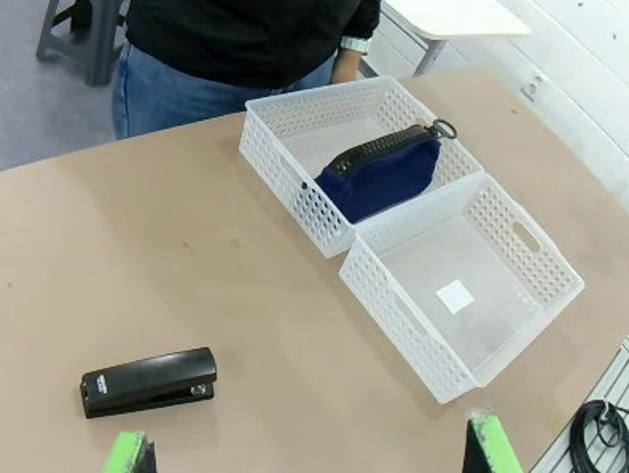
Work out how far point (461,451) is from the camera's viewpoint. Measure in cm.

58.2 cm

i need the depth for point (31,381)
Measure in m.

0.448 m

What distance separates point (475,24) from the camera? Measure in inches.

53.4 in

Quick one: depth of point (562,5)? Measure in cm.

180.0 cm

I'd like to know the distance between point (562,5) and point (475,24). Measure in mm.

705 mm

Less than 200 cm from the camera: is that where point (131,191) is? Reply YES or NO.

YES

